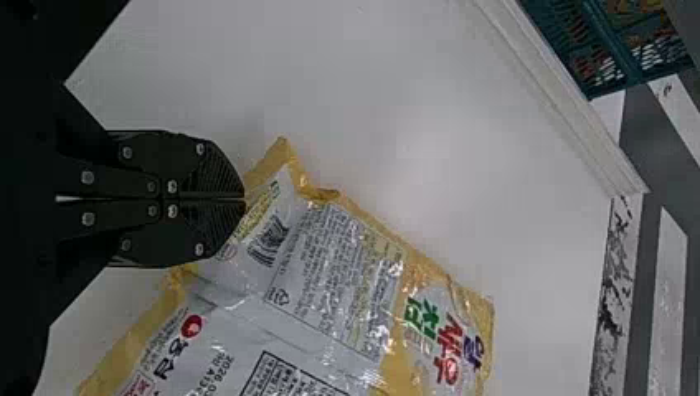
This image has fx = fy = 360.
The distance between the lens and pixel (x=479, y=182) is 369 mm.
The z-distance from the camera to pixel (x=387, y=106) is 311 mm.
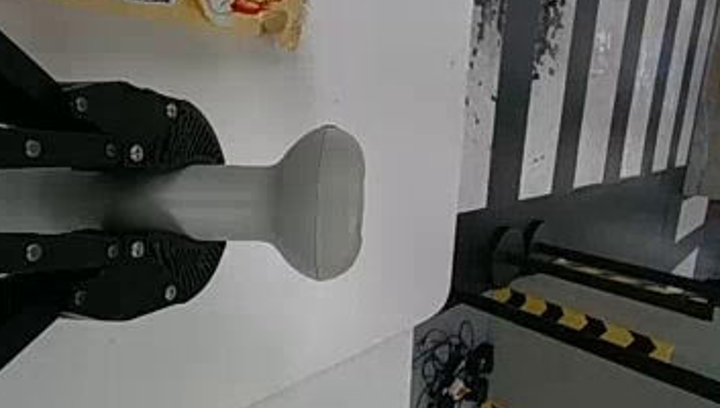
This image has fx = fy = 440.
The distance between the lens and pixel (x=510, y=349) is 2248 mm.
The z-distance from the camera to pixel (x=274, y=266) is 391 mm.
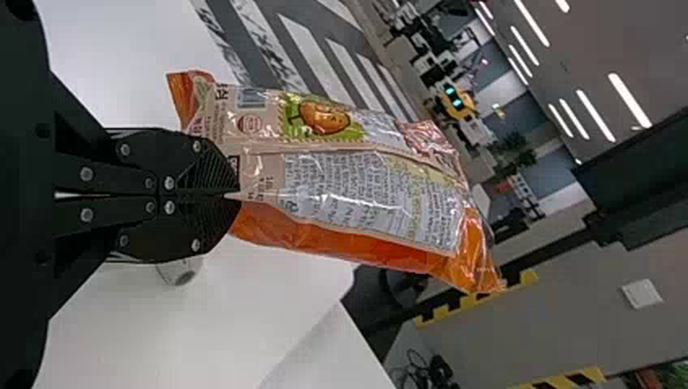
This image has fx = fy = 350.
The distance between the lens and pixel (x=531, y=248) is 2172 mm.
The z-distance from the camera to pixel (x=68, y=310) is 255 mm.
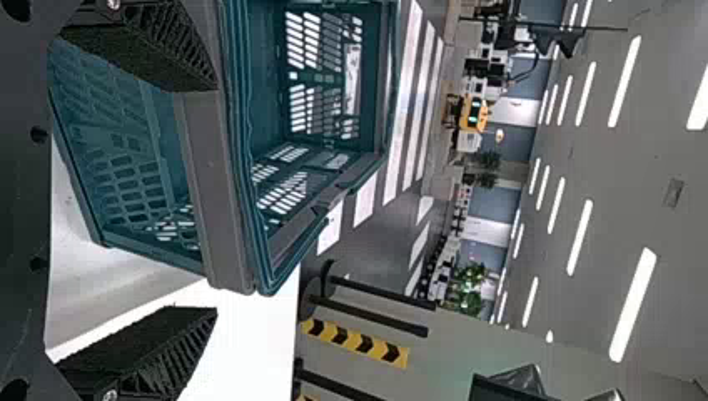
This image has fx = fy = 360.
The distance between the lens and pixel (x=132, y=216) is 275 mm.
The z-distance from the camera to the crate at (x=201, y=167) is 211 mm.
